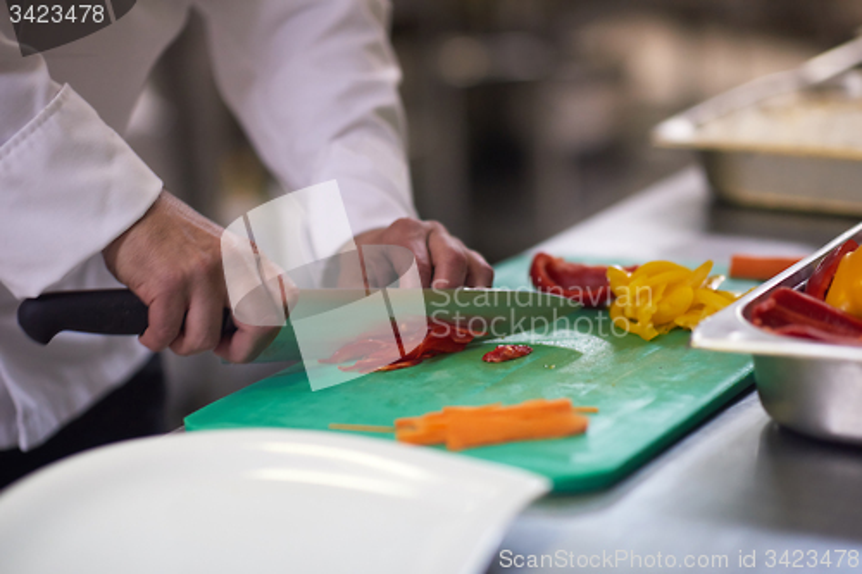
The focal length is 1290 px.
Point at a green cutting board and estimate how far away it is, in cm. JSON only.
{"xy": [554, 371], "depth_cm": 85.2}
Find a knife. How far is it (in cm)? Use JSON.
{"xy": [312, 304], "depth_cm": 86.3}
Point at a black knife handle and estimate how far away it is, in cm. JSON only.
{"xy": [88, 314], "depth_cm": 83.1}
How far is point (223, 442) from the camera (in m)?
0.667
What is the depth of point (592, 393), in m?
0.808
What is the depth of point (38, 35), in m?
0.916
